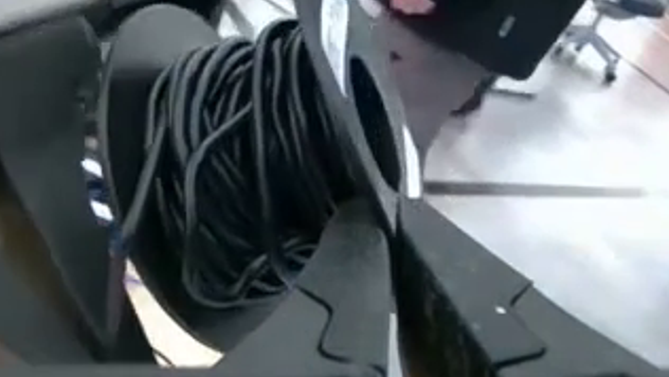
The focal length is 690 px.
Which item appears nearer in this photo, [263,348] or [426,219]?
[263,348]

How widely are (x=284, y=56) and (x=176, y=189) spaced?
32 millimetres

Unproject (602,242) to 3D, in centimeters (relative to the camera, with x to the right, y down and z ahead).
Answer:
(102.4, 20.0, 266.1)

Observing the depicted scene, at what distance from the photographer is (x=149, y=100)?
5.25 inches

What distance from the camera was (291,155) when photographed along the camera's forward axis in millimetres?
117

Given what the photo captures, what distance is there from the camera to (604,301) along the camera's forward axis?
2355 mm

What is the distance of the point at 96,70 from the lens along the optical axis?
161 mm

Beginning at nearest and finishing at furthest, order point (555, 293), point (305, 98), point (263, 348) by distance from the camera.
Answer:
1. point (263, 348)
2. point (305, 98)
3. point (555, 293)

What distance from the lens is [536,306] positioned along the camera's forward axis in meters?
0.070

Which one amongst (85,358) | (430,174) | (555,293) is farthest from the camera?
(430,174)

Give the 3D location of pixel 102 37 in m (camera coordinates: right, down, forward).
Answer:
(-0.059, -0.038, 0.168)

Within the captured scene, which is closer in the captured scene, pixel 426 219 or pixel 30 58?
pixel 426 219

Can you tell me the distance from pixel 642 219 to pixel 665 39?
3069mm

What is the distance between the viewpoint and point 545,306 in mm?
70

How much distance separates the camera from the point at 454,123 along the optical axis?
2.930 metres

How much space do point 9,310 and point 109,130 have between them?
4.0cm

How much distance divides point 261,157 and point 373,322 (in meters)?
0.057

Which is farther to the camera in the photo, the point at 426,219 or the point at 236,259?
the point at 236,259

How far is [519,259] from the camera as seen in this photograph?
7.649 feet

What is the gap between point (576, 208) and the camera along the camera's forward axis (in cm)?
280.2

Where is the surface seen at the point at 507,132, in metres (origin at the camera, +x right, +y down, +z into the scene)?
(0.777, -0.259, 3.081)
